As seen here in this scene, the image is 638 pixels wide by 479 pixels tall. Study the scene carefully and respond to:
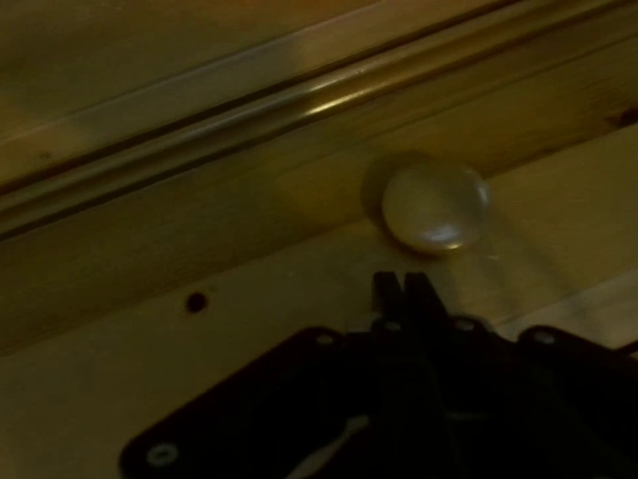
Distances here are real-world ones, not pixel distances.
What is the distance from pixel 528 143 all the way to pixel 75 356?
0.237 m

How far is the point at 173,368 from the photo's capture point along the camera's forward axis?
0.693 ft

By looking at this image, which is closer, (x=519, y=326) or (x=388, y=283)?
(x=388, y=283)

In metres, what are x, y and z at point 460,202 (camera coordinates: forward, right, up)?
(0.219, 0.063, 0.016)

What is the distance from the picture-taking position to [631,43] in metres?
0.261

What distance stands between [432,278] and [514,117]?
0.327 feet

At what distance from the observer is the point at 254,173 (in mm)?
250

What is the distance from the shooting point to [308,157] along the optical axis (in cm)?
25.0

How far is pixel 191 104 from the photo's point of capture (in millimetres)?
262

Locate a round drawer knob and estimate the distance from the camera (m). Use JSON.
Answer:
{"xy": [435, 205], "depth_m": 0.219}

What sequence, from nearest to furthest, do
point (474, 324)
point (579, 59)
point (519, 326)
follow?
point (474, 324)
point (519, 326)
point (579, 59)

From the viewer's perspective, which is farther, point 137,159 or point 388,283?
point 137,159

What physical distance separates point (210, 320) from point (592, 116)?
0.211 m

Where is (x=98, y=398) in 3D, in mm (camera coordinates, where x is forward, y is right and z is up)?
(209, -95, -69)

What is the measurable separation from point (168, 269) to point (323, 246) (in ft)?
0.247

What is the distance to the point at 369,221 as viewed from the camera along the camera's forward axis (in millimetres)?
230

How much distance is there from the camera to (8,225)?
247 mm

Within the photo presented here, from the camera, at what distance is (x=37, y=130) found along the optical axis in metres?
0.264
